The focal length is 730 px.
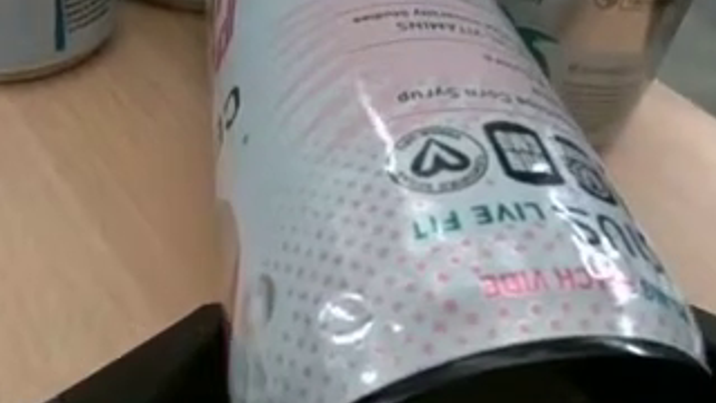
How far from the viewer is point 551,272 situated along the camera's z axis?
7.5 cm

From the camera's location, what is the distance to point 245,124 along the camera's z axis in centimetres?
10.5

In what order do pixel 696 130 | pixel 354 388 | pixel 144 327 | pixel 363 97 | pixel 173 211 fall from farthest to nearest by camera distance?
pixel 696 130 → pixel 173 211 → pixel 144 327 → pixel 363 97 → pixel 354 388

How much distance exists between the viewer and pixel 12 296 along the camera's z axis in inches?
4.95

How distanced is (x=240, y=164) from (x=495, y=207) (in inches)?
1.54

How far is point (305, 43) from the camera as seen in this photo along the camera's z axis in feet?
0.35

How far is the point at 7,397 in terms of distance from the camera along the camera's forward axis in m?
0.11

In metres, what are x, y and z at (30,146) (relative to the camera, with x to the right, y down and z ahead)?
(-0.070, -0.012, 0.155)

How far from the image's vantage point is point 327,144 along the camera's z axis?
0.300 feet

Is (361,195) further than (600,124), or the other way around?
(600,124)

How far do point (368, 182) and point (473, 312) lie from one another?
0.02m

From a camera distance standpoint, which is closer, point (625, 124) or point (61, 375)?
point (61, 375)

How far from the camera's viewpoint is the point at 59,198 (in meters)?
0.14

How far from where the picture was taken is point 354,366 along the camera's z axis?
0.236 feet

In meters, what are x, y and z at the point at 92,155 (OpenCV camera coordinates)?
(-0.057, -0.010, 0.155)

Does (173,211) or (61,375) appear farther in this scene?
(173,211)

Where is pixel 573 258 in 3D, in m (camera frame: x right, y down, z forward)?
(0.023, 0.006, 0.077)

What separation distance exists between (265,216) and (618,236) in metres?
0.04

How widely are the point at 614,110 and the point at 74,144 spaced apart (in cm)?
12.5

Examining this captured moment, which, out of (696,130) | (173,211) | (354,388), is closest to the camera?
(354,388)

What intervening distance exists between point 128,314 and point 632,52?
0.402 feet

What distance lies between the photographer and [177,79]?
0.18m

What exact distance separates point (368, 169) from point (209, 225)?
0.07 metres
